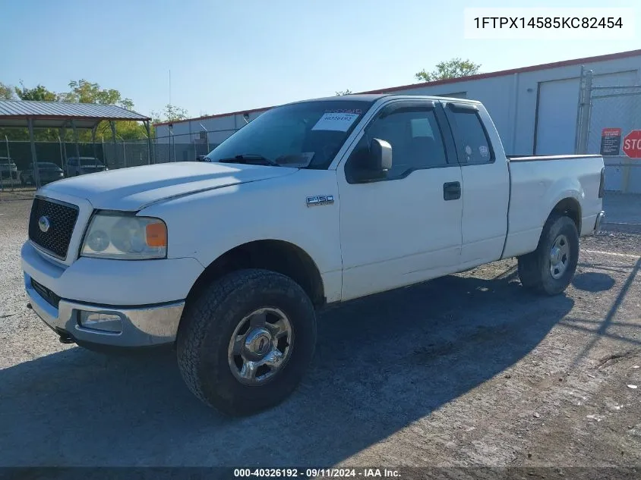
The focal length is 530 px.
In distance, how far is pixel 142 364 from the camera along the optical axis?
13.8ft

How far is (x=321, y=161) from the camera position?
3795 mm

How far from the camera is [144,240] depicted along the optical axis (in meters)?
2.92

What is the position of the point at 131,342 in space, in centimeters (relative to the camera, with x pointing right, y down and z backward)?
(-105, 57, -292)

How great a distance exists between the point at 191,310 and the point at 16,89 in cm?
5671

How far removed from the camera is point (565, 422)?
10.7 ft

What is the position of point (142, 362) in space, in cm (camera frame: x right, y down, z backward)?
(-143, 99, -425)

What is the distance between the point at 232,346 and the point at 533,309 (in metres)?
3.62

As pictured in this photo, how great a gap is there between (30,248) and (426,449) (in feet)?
9.95

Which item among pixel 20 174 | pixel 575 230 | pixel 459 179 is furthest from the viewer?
pixel 20 174

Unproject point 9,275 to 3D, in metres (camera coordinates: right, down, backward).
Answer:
(-3.94, 0.45, -6.72)

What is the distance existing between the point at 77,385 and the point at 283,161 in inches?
86.8

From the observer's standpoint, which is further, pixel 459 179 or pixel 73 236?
pixel 459 179

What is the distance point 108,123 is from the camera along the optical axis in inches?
1755

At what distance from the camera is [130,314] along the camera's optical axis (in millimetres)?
2868

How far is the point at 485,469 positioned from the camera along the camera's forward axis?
2818 mm

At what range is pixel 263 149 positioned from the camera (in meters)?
4.28

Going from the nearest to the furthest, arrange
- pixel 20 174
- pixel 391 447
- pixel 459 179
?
pixel 391 447 < pixel 459 179 < pixel 20 174

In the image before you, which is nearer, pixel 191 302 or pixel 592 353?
pixel 191 302

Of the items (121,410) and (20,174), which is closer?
(121,410)

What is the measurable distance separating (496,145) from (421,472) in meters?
3.36

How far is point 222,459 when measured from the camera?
2918 millimetres

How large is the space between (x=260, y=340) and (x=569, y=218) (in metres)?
4.23
